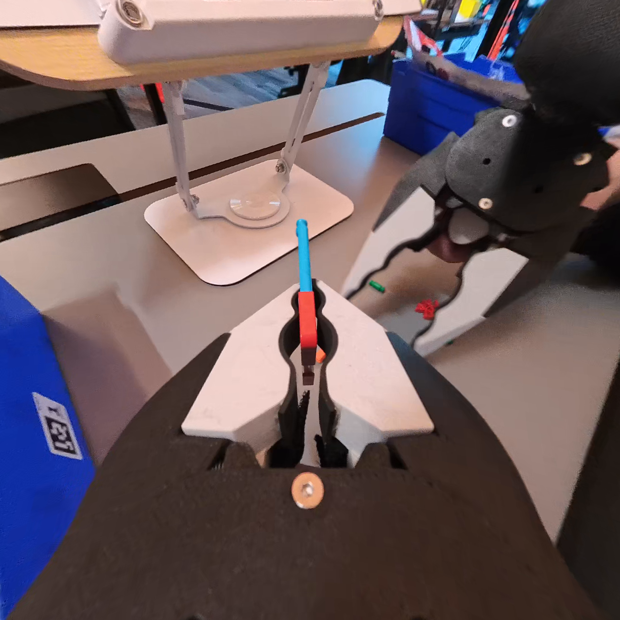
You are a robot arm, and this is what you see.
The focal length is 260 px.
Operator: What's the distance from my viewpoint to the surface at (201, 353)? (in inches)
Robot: The camera is 3.4 inches from the surface at (201, 353).
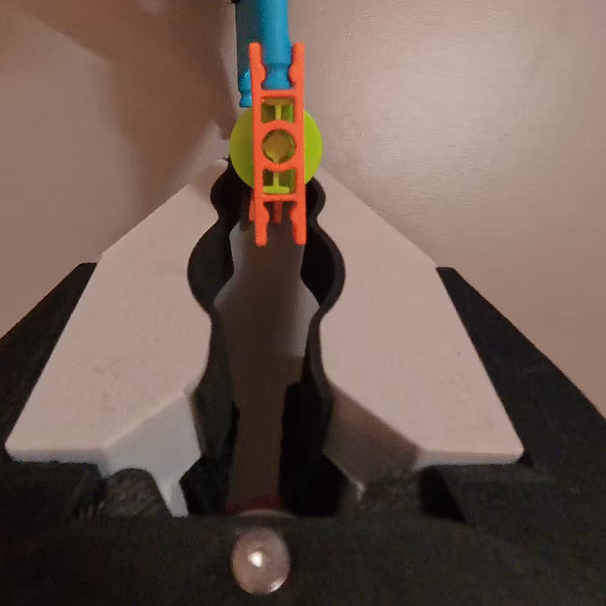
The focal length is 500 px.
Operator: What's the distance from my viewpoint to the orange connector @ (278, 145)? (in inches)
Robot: The camera is 3.7 inches from the orange connector @ (278, 145).
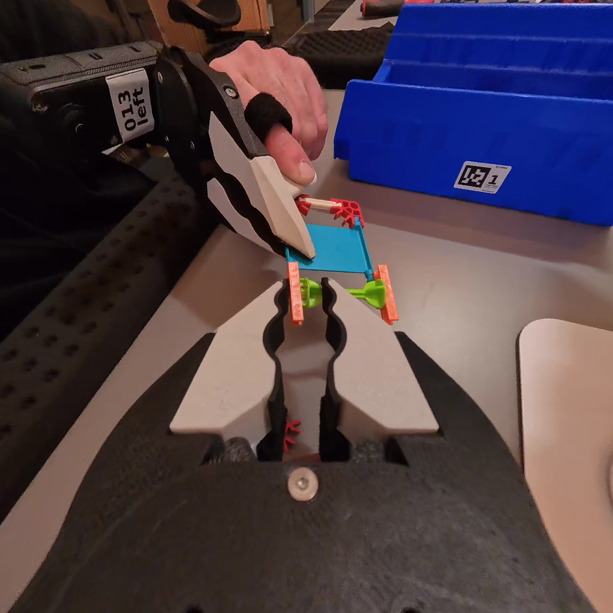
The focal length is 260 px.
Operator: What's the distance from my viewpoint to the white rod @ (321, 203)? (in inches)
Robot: The camera is 7.2 inches from the white rod @ (321, 203).
